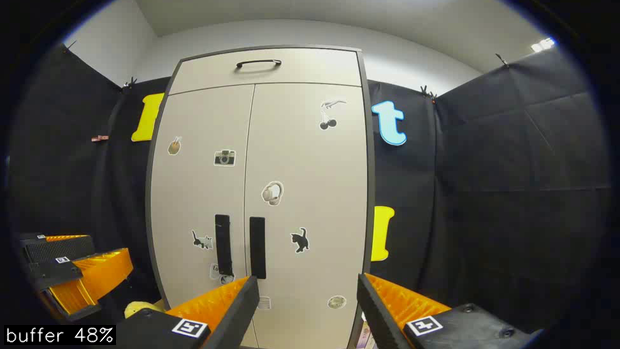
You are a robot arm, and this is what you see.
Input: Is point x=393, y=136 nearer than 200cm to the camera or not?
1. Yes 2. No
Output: 1
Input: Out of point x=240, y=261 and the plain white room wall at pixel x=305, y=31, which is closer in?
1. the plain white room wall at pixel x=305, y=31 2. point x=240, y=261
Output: 2
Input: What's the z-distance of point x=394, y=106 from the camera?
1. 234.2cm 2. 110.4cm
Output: 2
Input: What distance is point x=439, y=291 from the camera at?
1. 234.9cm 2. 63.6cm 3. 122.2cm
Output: 2
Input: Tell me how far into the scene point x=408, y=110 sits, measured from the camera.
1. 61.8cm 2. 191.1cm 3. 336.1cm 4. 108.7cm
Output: 4
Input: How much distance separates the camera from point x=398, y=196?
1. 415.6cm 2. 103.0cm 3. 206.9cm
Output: 2
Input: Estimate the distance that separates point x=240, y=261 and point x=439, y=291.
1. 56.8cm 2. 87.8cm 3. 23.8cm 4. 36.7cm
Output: 2
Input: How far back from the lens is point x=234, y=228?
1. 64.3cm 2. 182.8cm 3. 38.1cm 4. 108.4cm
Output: 3
